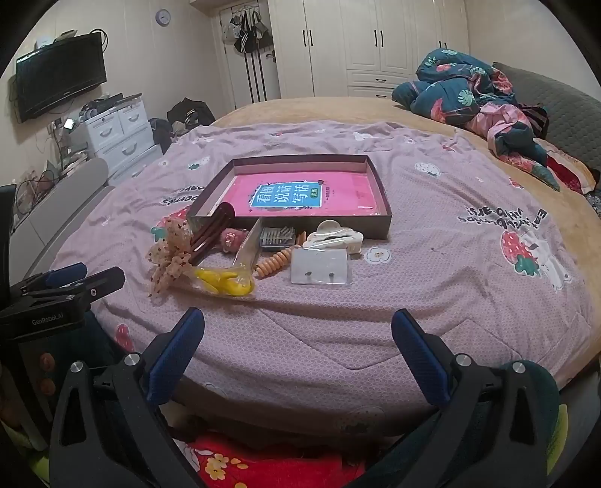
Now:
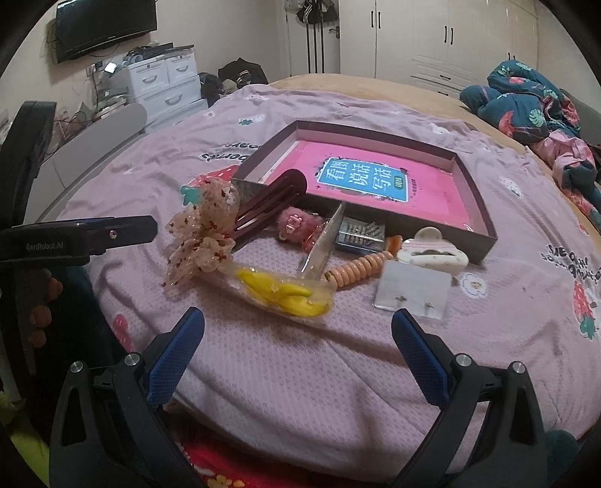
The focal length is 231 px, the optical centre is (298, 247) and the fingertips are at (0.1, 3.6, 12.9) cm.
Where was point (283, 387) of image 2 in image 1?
[235, 345]
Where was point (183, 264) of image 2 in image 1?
[161, 278]
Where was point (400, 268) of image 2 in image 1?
[304, 253]
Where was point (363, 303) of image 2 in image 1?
[283, 282]
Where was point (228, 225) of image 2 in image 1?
[186, 246]
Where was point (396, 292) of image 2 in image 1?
[304, 270]
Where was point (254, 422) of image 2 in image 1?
[219, 372]
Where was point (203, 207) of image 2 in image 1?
[169, 238]
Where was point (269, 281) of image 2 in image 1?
[214, 274]
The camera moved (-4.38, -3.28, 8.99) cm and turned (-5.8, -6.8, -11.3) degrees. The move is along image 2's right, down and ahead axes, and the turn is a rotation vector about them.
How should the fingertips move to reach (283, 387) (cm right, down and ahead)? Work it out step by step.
In image 1: (235, 345)
Lens distortion: too large to triangulate
Depth by eye ≈ 13.8 cm
Right of the camera ≈ -1.0 cm
Down from the camera ≈ 9.7 cm
From the fingertips = (right, down, depth) - fingertips = (-1.0, 9.7, 13.8) - (0.1, 3.6, 12.9) = (-1.1, 6.1, 0.9) cm
Between the fingers? no
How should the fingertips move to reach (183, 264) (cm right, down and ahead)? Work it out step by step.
In image 1: (161, 278)
Lens distortion: large, but it mostly cancels out here
Without the rotation = (161, 278) rotated by (5.8, 6.8, 11.3) degrees = (195, 230)
Shift in y = 230 - 264 = -34 px
Pixels from centre = 230 - 247 = -17 px
Depth = (focal length × move down - pixels from centre × move ahead) / shift = (231 × (-3.28) - (-17) × 8.99) / (-34) = (-757.68 - (-152.83)) / (-34) = -604.85 / (-34) = 17.8 cm
Right of the camera ≈ -9.7 cm
Down from the camera ≈ 1.4 cm
From the fingertips = (right, down, depth) - fingertips = (-9.7, 1.4, 17.8) - (0.1, 3.6, 12.9) = (-9.8, -2.2, 4.9) cm
Between the fingers? no
